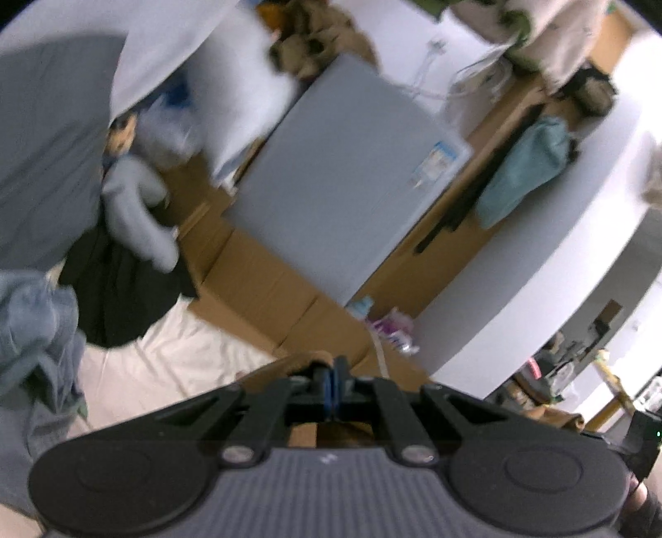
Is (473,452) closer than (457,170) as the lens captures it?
Yes

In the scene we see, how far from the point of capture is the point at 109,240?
514mm

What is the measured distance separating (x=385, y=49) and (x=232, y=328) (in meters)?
1.221

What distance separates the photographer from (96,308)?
1.500 ft

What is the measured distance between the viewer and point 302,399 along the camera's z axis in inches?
3.72

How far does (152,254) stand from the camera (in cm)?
58.4

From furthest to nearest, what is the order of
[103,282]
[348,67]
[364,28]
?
1. [364,28]
2. [348,67]
3. [103,282]

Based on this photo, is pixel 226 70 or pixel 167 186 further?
pixel 167 186

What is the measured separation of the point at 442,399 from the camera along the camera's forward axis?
0.271 feet

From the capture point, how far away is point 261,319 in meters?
0.890

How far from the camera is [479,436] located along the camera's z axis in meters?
0.061

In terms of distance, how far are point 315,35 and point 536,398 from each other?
1452 mm

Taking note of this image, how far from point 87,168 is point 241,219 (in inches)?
20.03

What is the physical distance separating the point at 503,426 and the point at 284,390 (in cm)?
6.6

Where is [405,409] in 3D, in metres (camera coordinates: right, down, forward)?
(0.021, 0.034, 0.079)

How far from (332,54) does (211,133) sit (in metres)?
0.397

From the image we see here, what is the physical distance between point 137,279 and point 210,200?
1.129 ft

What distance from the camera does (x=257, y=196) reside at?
85.0 cm

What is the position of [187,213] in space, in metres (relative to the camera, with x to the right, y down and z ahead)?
(-0.410, -0.211, 0.793)

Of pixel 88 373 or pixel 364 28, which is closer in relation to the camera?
pixel 88 373

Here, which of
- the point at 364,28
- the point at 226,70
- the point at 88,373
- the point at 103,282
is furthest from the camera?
the point at 364,28

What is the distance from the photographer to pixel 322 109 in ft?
2.425

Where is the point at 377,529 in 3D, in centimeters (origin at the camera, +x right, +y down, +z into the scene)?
(0.7, 3.8, 3.7)
